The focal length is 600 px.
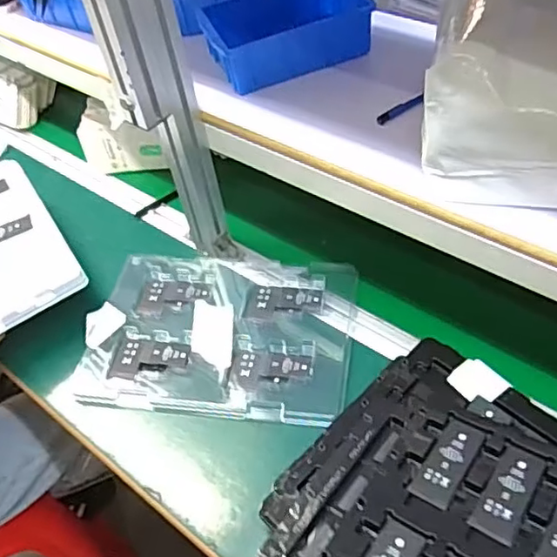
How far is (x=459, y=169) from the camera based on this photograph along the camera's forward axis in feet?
1.779

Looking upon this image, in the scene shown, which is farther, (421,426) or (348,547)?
(421,426)

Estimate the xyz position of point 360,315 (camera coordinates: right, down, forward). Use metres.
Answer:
(0.104, 0.047, 0.759)

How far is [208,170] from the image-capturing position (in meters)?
0.772

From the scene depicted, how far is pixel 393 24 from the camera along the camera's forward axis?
2.421 ft

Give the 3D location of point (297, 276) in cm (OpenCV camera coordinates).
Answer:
(2.5, -0.3, 81.2)

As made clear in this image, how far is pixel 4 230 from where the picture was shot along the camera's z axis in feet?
2.752

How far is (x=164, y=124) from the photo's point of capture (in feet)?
2.276

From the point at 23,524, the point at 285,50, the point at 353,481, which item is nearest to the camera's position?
the point at 353,481

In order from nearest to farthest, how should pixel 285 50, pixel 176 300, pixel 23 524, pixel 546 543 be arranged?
pixel 546 543 → pixel 285 50 → pixel 176 300 → pixel 23 524

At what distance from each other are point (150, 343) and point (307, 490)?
28.9cm

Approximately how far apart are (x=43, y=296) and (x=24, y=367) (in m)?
0.093

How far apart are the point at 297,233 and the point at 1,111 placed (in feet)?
1.999

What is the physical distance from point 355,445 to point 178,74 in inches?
17.24

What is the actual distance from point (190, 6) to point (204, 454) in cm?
57.7

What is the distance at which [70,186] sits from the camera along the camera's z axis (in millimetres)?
1055

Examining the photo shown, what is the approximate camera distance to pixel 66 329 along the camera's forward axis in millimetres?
772

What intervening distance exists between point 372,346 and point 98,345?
1.130 feet

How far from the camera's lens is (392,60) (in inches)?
28.96

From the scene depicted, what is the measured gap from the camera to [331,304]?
30.55 inches

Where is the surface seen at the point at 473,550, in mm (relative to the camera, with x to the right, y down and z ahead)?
(161, 225, 497)

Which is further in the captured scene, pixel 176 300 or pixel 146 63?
pixel 176 300

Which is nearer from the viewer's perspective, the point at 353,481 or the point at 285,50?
the point at 353,481
